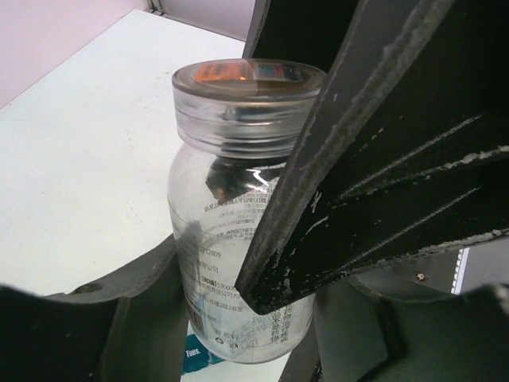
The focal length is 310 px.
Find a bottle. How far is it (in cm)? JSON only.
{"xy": [242, 109], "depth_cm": 7.2}
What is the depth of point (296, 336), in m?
0.120
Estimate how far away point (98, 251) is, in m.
0.462
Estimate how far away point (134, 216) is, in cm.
49.4
